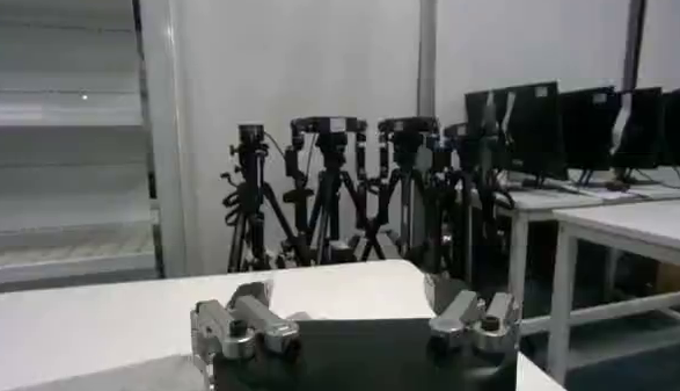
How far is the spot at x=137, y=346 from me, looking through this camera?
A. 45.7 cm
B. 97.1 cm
A. 45.7 cm
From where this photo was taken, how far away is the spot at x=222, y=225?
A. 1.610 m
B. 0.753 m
A. 1.610 m
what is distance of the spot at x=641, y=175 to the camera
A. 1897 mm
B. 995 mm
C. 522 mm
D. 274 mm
A. 1897 mm
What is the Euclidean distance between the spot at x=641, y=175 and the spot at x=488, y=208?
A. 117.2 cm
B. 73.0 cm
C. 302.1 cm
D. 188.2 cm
A. 117.2 cm
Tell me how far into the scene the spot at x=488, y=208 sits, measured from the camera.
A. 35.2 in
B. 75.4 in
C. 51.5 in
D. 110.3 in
C. 51.5 in
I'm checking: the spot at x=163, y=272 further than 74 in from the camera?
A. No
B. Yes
A. No
